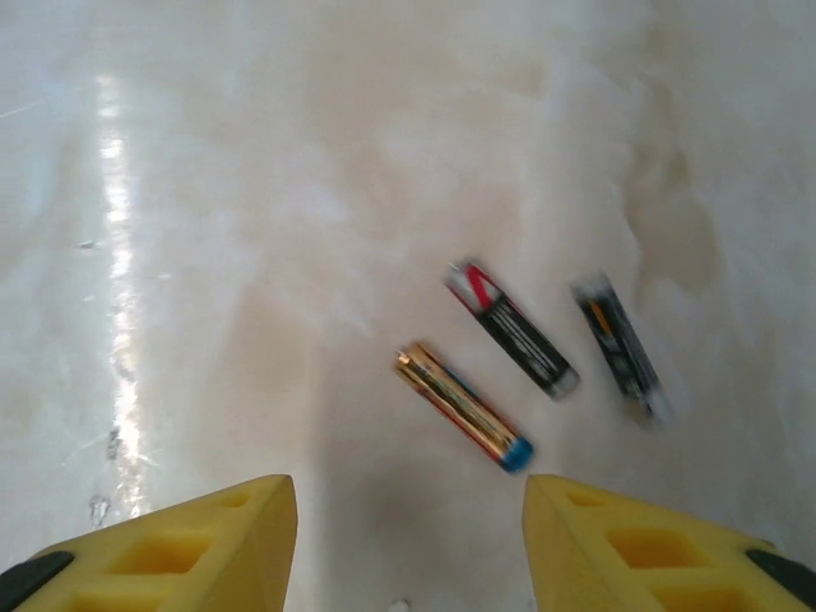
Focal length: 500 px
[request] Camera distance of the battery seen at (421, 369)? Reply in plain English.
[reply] It's 13.0 centimeters away.
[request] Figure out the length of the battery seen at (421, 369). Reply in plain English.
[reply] About 4.5 centimeters.
